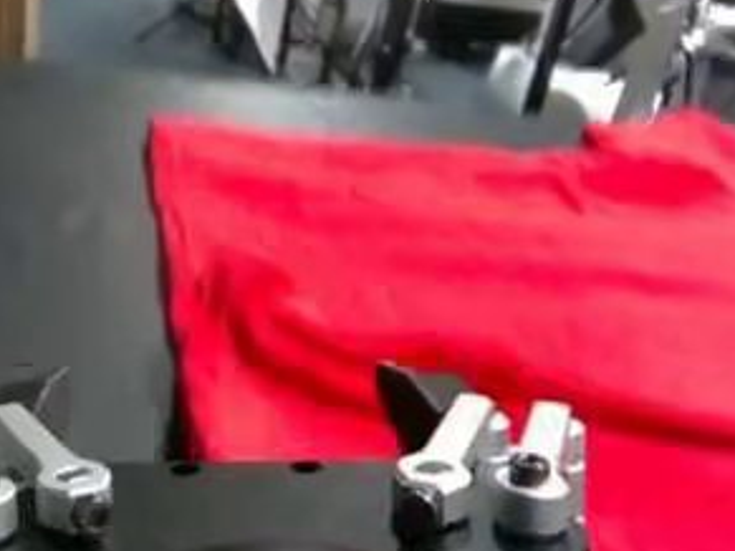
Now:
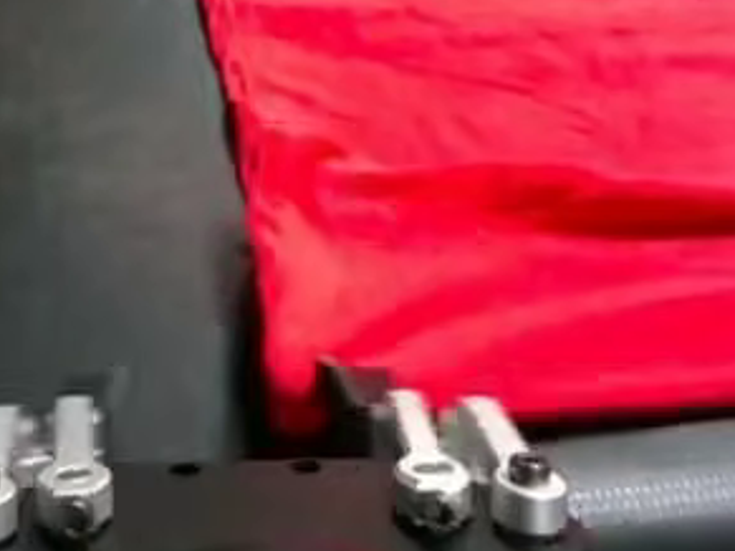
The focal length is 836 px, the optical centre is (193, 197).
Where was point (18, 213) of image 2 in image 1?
out of view
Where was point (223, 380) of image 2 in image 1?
out of view
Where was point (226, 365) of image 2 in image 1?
out of view
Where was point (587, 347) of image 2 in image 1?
out of view
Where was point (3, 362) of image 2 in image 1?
out of view
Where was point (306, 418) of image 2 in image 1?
out of view
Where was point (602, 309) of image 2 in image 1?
out of view
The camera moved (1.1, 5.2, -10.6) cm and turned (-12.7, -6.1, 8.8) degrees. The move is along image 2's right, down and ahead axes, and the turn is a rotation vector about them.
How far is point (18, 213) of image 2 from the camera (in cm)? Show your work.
In image 1: out of view, so can't triangulate
Depth ≈ 33.8 cm
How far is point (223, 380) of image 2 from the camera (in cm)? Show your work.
In image 1: out of view, so can't triangulate
Depth ≈ 26.6 cm
